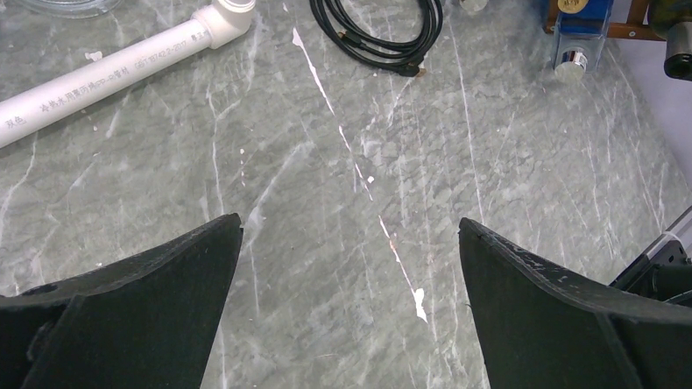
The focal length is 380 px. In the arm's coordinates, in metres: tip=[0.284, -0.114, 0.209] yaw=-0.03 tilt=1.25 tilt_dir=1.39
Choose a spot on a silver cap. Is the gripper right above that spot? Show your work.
Silver cap: at (570, 69)
Where the gripper would land: (259, 269)
Gap right in the picture: about 0.335 m
Gap up in the picture: about 0.249 m
Picture right, in the arm's axes = (cos(yaw), sin(yaw)) = (cos(-0.03), sin(-0.03)) = (1.000, -0.030)
Picture up, in the arm's axes = (-sin(yaw), cos(yaw)) = (0.030, 1.000)
Move = gap right * picture right + gap up * picture up = 0.335 * (1.000, -0.030) + 0.249 * (0.030, 1.000) = (0.342, 0.239) m
Target = tip + move = (0.284, -0.114) + (0.342, 0.239) = (0.626, 0.125) m
Length of the move = sqrt(0.342^2 + 0.239^2) = 0.417 m
Lined up (within 0.02 m)? 0.417 >= 0.02, so no
